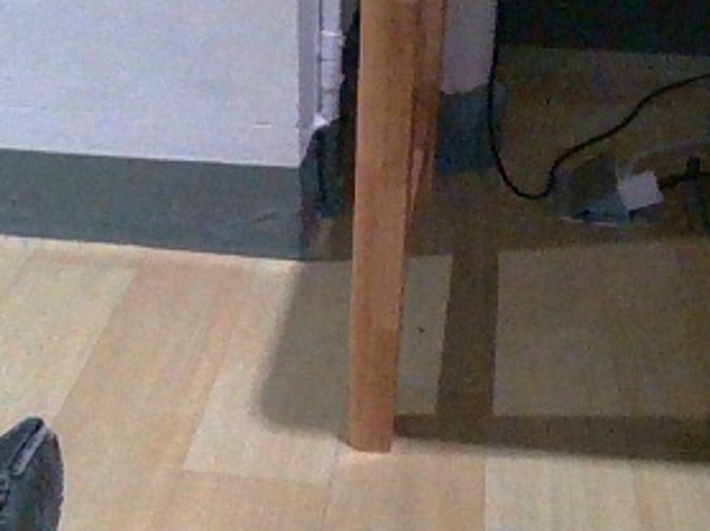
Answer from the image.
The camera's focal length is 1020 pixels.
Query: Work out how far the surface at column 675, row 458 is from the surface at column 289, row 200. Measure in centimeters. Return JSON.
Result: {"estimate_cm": 45.3}
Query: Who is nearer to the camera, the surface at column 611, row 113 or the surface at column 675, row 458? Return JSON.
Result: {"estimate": "surface at column 675, row 458"}
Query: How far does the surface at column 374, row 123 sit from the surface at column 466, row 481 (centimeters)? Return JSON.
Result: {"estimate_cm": 31.3}
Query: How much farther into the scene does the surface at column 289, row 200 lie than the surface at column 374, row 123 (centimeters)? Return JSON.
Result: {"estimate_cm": 35.2}
